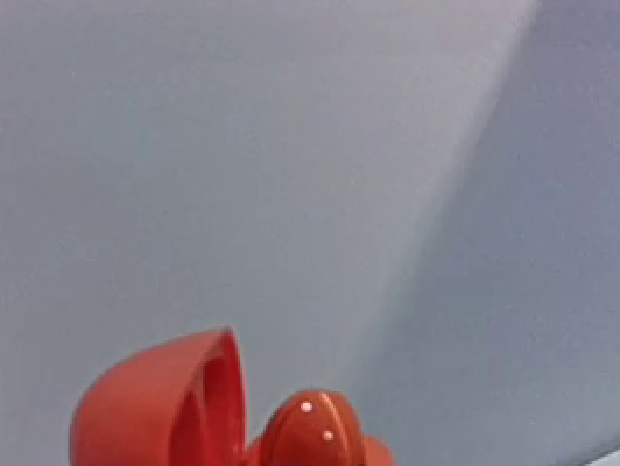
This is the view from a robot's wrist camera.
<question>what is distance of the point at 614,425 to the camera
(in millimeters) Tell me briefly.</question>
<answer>The point at 614,425 lies at roughly 892mm from the camera.</answer>
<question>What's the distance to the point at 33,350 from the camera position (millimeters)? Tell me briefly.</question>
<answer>The camera is separated from the point at 33,350 by 573mm.</answer>
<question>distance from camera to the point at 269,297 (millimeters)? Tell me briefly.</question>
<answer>In camera coordinates, the point at 269,297 has a depth of 662mm.</answer>
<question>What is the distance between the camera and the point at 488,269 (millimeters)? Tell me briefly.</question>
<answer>The distance from the camera to the point at 488,269 is 770mm.</answer>
